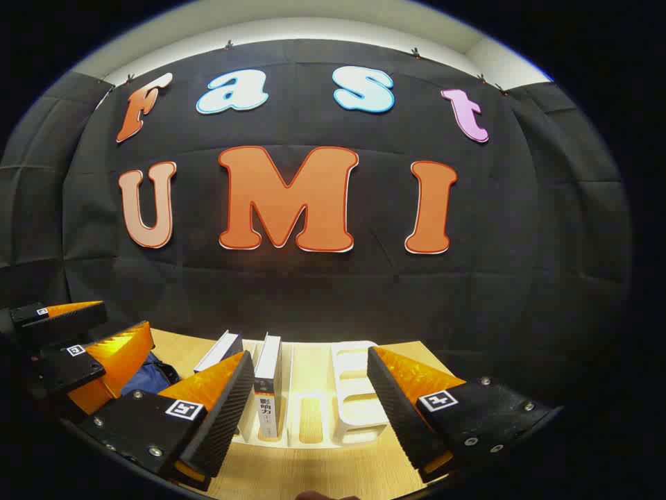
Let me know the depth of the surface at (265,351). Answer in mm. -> Looks like 296 millimeters.
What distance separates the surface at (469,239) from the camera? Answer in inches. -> It's about 21.7 inches away.
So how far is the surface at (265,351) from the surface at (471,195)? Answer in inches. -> About 25.3 inches, straight-line.
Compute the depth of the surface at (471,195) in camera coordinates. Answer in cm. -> 52.2 centimeters or so.
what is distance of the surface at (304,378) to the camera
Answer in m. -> The depth is 0.424 meters.
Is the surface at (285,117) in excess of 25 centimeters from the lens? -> yes
